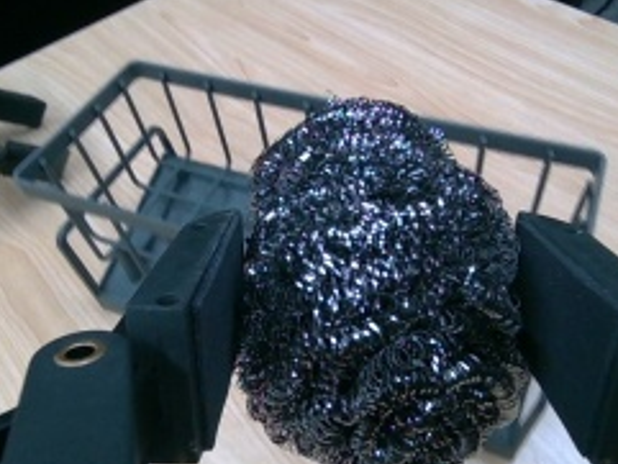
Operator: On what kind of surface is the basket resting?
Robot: On a light wooden surface.
Operator: In this image, is the surface at (419, 365) over 130 millimetres away from the camera? True or false?
Robot: false
Operator: Need the farther of the surface at (352, 85) and the surface at (316, 388) from the camera.
Robot: the surface at (352, 85)
Operator: Give me the range from the camera to the steel wool scourer near (380, 301). Spell it out.
Robot: eighty-two millimetres
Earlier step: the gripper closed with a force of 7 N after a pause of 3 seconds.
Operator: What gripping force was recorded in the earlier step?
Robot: The recorded gripping force was 7 N.
Operator: Does the surface at (150, 365) lie farther from the camera than the surface at (455, 8)? True or false?
Robot: false
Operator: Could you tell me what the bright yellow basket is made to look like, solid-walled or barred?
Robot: The basket is barred, but it is dark grey rather than bright yellow.
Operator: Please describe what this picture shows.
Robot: A robotic gripper holds a shiny metal scourer in front of a dark wire basket on a light wooden surface.
